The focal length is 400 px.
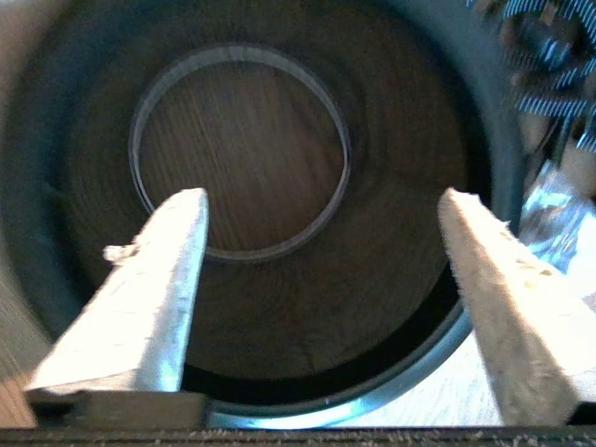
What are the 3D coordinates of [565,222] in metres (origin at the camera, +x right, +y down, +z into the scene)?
(0.328, -0.001, 0.493)

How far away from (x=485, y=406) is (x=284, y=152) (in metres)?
0.48

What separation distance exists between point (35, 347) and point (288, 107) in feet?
1.30

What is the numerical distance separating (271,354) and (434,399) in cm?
25.5

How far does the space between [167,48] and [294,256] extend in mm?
270

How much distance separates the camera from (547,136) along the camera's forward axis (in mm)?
489

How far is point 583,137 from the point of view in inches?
19.53

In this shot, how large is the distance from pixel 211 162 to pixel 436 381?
42.9 centimetres

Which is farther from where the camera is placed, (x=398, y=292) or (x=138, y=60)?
(x=398, y=292)

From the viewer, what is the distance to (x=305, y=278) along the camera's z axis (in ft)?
1.64

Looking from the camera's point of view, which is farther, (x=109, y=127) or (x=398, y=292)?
(x=398, y=292)

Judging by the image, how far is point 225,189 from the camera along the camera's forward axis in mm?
455

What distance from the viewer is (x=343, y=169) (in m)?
0.48

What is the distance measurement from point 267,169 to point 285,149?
0.03 m

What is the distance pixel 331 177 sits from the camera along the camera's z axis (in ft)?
1.57

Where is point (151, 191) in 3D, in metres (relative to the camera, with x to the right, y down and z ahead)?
(-0.161, -0.035, 0.438)

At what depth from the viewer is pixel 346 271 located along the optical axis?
50.7cm

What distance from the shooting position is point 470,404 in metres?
0.59

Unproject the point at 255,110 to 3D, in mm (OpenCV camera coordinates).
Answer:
(-48, -126, 444)

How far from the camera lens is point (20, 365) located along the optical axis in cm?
44.6
